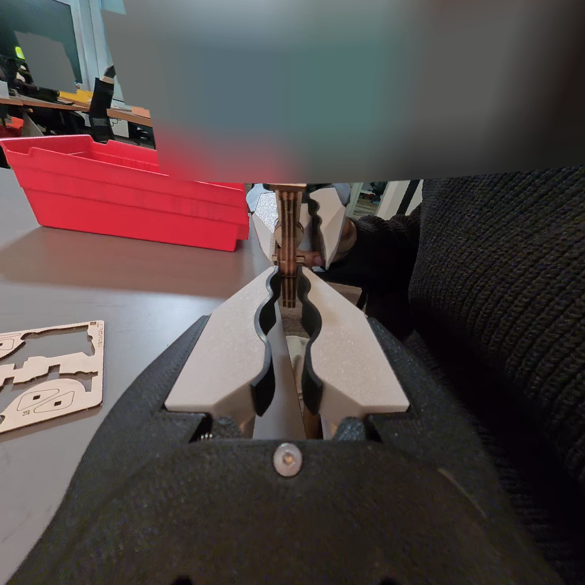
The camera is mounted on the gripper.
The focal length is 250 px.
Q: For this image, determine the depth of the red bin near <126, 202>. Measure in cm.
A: 33.8
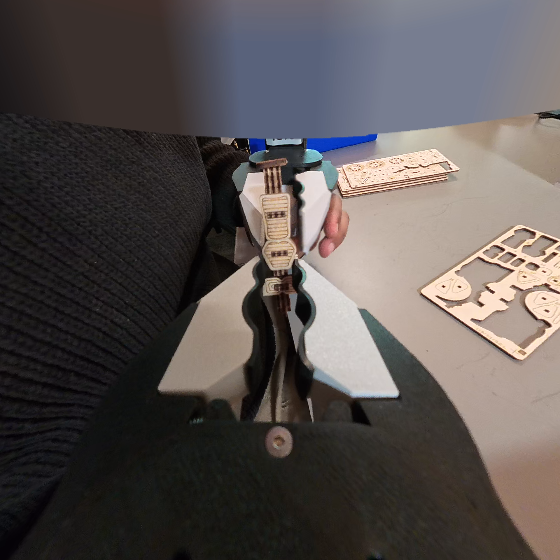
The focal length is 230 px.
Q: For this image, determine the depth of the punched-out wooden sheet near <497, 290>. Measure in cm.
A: 23.3
